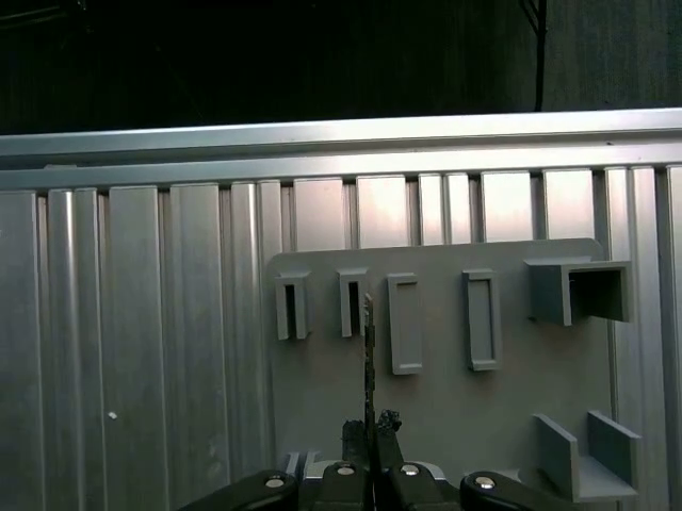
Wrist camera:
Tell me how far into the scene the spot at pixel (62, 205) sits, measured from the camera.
0.267 meters
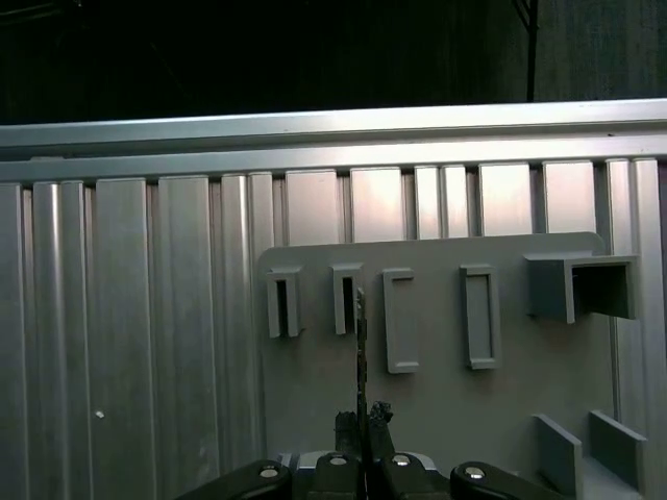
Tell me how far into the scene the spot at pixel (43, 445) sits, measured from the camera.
0.253 meters
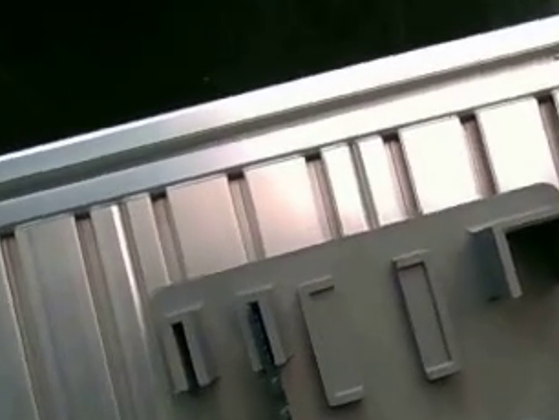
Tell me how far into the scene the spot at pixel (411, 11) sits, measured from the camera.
1.180 meters
